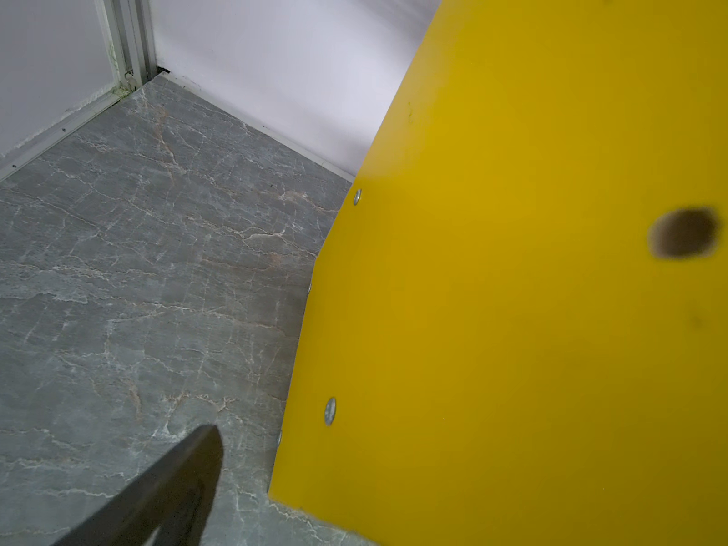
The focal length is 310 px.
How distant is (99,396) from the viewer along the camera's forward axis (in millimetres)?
219

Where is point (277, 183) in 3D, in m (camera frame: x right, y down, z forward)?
(-0.104, -0.101, 0.368)

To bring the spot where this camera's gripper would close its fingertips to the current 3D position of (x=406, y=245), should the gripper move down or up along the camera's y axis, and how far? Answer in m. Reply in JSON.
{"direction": "up", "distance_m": 0.060}

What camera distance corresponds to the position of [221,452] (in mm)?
99

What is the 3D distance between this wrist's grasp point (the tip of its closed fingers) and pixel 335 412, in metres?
0.043

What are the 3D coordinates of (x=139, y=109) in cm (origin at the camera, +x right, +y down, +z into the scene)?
(-24.9, -16.9, 34.0)

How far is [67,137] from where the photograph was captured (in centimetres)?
29.4

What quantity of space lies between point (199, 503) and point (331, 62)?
0.389 meters

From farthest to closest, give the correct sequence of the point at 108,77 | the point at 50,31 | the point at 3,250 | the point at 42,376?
the point at 108,77 > the point at 50,31 > the point at 3,250 > the point at 42,376

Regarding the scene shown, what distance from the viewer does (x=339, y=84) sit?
1.199ft

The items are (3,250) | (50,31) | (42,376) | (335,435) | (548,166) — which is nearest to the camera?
(548,166)

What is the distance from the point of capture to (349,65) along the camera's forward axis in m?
0.347

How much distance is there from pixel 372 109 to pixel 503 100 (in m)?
0.329

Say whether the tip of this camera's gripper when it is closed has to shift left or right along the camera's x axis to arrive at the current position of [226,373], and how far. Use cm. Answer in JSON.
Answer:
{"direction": "left", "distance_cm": 11.4}

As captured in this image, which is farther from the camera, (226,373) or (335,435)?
(226,373)

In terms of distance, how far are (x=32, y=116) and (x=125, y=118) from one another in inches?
3.28

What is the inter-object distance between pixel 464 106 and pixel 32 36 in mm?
413

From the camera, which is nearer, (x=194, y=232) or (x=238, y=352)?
(x=238, y=352)

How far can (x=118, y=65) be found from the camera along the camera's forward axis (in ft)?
1.228

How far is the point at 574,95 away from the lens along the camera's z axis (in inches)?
2.39

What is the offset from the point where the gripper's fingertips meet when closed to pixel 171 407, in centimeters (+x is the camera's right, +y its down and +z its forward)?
(-14.4, 4.4, 13.6)

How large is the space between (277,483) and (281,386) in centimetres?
7.2

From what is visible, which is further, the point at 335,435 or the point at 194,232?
the point at 194,232

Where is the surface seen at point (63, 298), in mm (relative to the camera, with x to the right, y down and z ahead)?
(-229, 18, 236)

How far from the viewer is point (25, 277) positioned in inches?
9.19

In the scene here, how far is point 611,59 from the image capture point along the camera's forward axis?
55 mm

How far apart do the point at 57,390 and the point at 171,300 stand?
8.7 cm
